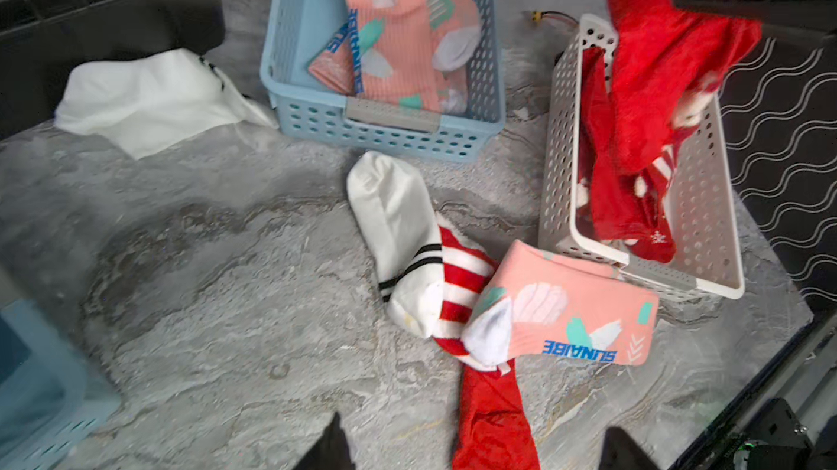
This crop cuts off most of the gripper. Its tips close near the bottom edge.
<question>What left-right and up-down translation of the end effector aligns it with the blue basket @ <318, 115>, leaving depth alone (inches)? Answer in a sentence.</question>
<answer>The sideways and vertical offset from the gripper's axis to the blue basket @ <318, 115> is 5.5 in left and 0.5 in up.</answer>
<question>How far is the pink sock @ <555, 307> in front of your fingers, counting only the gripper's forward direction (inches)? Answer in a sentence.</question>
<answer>In the pointing direction, the distance still to close between the jaws and the pink sock @ <555, 307> is 8.8 in.</answer>
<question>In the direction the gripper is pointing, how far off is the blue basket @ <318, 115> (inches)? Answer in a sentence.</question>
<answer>For the fingertips to be even with the blue basket @ <318, 115>, the arm must advance 11.5 in.</answer>
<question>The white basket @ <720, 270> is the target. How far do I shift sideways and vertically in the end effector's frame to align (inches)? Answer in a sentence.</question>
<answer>The sideways and vertical offset from the gripper's axis to the white basket @ <720, 270> is 10.4 in right and 5.7 in down.</answer>
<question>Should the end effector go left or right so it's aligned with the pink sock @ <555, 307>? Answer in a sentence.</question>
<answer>With the gripper as reference, the pink sock @ <555, 307> sits to the right.</answer>
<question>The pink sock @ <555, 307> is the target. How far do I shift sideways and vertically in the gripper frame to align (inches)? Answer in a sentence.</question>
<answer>The sideways and vertical offset from the gripper's axis to the pink sock @ <555, 307> is 2.7 in right and 5.1 in down.</answer>
